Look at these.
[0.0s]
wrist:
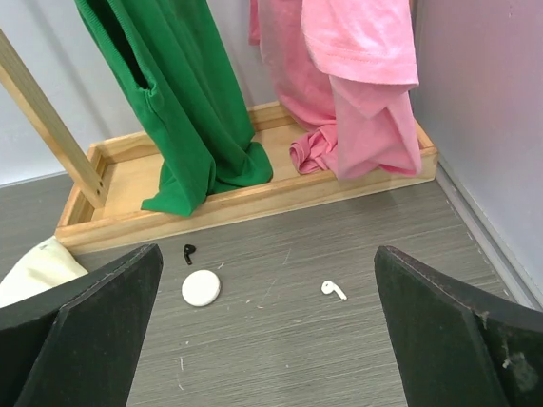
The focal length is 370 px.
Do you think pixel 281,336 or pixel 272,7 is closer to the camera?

pixel 281,336

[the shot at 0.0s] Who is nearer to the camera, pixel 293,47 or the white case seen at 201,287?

the white case seen at 201,287

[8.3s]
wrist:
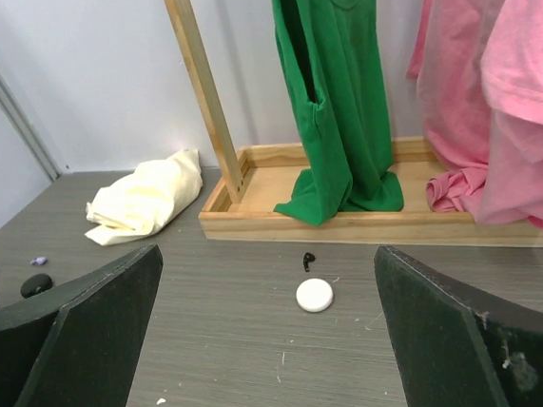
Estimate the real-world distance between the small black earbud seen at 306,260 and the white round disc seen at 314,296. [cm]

~8.0 cm

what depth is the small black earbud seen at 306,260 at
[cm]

~56.5 cm

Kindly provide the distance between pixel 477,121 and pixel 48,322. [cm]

~62.3 cm

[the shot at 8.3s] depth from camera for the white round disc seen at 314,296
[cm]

~49.5 cm

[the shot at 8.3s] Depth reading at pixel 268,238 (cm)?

~61.6 cm

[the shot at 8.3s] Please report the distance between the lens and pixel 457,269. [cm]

~50.0 cm

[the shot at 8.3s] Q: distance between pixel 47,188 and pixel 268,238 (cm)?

~66.9 cm

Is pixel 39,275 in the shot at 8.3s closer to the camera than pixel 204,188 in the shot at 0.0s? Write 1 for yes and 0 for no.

0

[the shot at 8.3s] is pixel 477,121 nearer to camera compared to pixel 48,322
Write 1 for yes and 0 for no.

0

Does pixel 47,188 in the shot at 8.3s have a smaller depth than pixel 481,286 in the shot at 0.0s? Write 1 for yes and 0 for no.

0

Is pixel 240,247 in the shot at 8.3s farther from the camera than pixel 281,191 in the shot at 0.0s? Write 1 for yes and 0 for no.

1

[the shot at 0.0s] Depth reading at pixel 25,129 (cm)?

~70.7 cm

